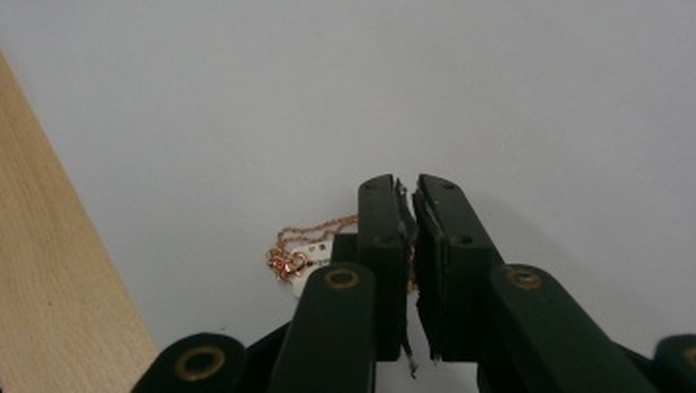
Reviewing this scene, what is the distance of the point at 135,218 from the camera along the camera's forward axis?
0.448 feet

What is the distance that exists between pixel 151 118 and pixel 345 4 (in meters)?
0.08

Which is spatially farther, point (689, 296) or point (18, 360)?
point (18, 360)

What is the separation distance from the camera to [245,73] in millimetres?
149

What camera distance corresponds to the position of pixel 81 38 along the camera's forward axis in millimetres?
164

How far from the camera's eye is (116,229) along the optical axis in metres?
0.14

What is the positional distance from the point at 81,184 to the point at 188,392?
117 mm

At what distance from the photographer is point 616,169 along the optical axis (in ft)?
0.40

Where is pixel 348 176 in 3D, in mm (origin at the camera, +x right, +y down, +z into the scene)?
(0, -6, 132)

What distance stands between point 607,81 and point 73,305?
0.631 feet

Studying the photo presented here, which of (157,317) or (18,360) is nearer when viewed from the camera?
(157,317)

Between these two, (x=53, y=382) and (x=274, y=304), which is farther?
(x=53, y=382)

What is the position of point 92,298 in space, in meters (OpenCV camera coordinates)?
(-0.087, 0.035, 0.150)

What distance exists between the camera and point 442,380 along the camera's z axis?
11.2 cm

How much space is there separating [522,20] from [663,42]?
46mm

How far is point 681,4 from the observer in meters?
0.14

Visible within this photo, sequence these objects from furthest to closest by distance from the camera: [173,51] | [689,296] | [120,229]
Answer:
[173,51]
[120,229]
[689,296]

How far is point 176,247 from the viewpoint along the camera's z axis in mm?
132

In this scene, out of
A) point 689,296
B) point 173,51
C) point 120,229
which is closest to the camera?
point 689,296

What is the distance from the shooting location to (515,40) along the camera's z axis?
0.14 metres

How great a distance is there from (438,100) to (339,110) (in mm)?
33

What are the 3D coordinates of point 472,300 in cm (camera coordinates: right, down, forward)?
(2.2, 1.8, 7.4)

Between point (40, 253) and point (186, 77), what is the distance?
0.08m
